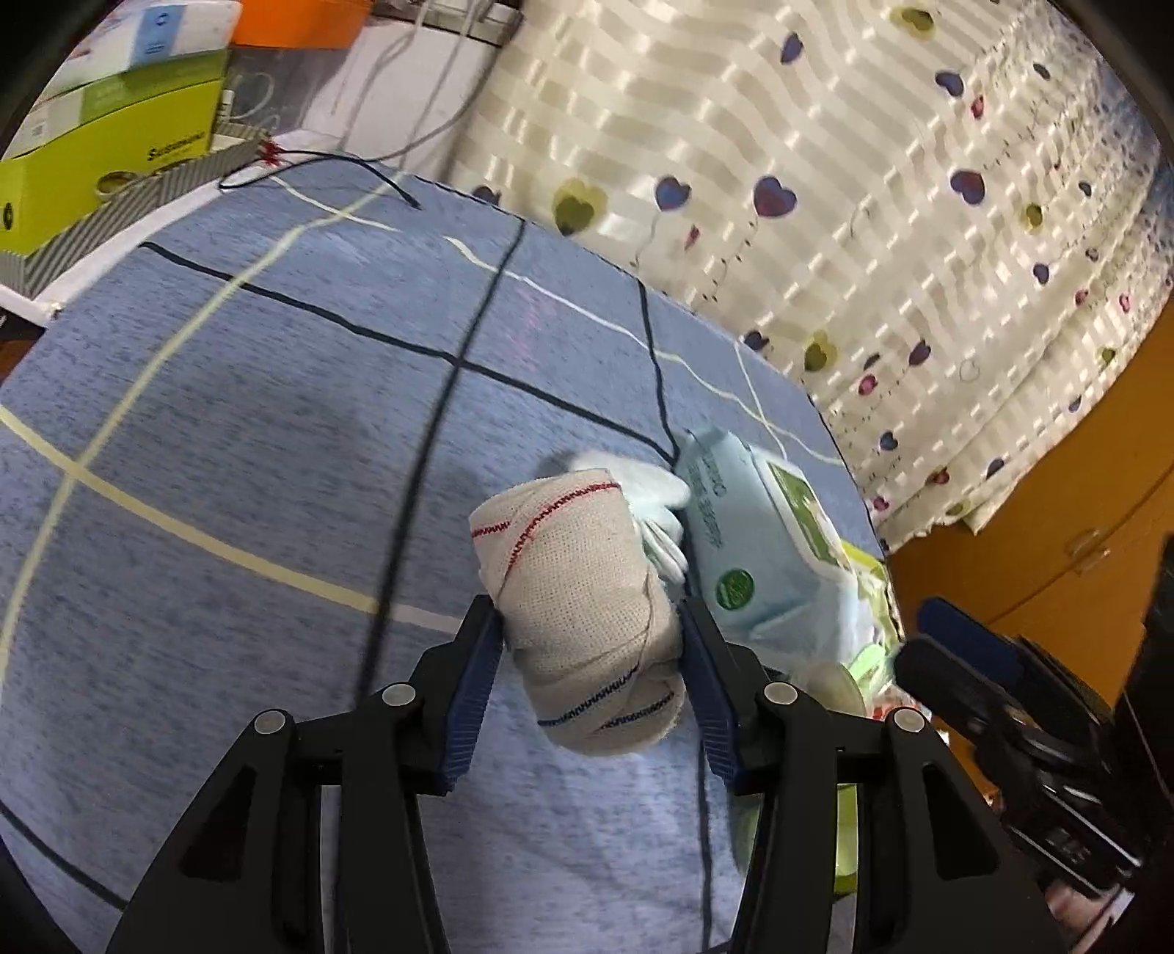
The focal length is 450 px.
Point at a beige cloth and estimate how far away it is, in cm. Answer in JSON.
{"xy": [593, 630], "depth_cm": 10.0}
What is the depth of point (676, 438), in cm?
34.9
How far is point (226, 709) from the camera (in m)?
0.106
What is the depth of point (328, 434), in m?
0.190
